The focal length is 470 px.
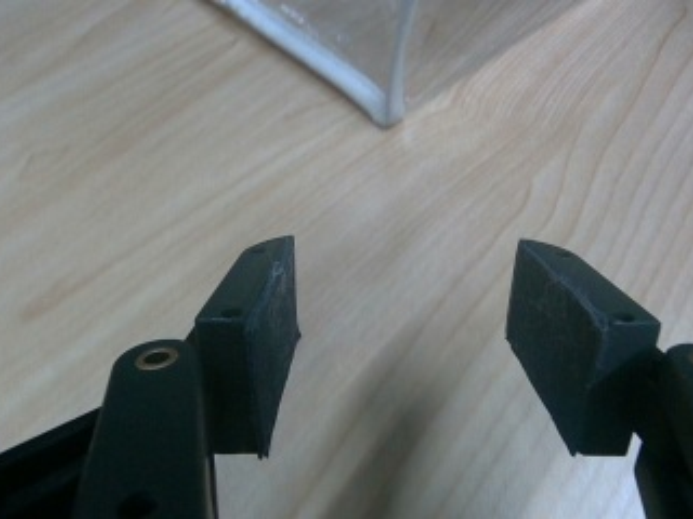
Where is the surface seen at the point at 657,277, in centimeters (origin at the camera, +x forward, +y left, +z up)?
(15.0, -10.2, -0.6)

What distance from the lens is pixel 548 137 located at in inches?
7.26

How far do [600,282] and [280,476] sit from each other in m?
0.092

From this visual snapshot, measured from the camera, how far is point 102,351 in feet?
0.474

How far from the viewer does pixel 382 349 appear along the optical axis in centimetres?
14.1

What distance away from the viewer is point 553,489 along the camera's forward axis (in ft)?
0.389

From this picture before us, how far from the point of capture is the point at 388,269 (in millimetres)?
155

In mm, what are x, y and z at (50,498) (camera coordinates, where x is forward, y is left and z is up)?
(62, 39, -31)

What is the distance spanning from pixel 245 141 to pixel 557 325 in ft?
0.472

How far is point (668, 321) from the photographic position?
0.141m

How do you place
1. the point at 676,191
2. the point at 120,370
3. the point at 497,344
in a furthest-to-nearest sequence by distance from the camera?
the point at 676,191
the point at 497,344
the point at 120,370

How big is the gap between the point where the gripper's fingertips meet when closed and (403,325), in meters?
0.034

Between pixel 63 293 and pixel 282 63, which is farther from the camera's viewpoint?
pixel 282 63

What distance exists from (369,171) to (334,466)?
104 mm

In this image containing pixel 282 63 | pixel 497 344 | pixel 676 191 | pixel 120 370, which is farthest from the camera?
pixel 282 63

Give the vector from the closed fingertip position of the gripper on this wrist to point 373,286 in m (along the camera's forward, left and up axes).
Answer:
(0.039, 0.005, -0.001)

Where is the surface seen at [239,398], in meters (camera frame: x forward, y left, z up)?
(0.076, 0.017, -0.023)

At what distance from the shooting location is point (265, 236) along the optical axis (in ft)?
0.539

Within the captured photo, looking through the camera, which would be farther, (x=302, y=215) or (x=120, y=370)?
(x=302, y=215)

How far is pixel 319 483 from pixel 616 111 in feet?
0.601

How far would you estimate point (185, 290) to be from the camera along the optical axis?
0.154 meters

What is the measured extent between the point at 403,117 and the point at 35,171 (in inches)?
5.76

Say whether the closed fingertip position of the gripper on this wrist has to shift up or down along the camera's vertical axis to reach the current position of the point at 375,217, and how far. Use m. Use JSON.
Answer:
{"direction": "up", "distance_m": 0.023}

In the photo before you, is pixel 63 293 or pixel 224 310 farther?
pixel 63 293

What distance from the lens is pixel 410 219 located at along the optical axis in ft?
0.544

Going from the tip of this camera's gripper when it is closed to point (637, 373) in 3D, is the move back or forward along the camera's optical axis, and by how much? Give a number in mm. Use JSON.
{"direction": "back", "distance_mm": 41}
